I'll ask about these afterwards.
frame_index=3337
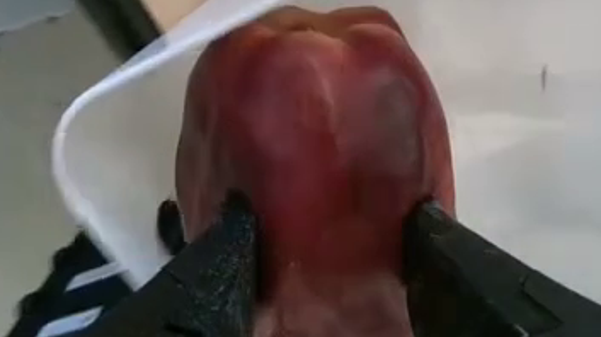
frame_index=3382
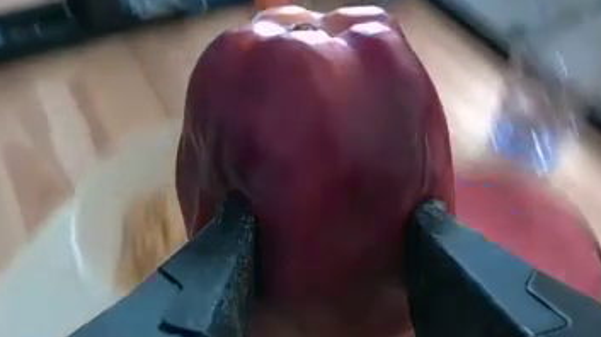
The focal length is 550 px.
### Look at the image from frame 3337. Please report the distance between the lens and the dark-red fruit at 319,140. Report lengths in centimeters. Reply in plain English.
The dark-red fruit at 319,140 appears at a camera distance of 10.3 centimeters.

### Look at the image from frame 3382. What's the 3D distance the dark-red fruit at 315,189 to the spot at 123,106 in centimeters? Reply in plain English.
The real-world distance between the dark-red fruit at 315,189 and the spot at 123,106 is approximately 43.7 centimeters.

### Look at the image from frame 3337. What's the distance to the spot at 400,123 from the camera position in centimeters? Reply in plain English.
The range from the camera to the spot at 400,123 is 10.7 centimeters.

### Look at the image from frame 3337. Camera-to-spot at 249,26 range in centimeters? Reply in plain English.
The range from the camera to the spot at 249,26 is 11.7 centimeters.

